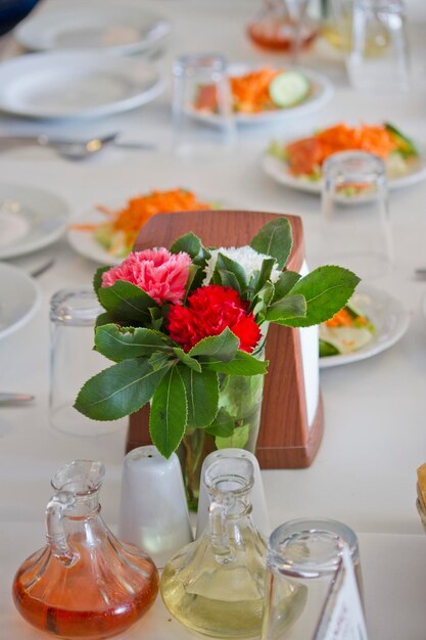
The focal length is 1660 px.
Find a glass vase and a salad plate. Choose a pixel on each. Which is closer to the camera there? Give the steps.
Glass vase: pixel (242, 426), depth ≈ 136.0 cm
Salad plate: pixel (107, 242), depth ≈ 192.1 cm
Compare the depths: 136.0 < 192.1
Answer: glass vase
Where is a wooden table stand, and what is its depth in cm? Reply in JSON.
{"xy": [279, 352], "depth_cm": 144.5}
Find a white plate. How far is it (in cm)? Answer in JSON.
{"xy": [89, 239], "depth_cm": 194.0}
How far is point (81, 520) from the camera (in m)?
1.22
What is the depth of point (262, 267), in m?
1.32
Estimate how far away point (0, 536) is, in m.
1.37
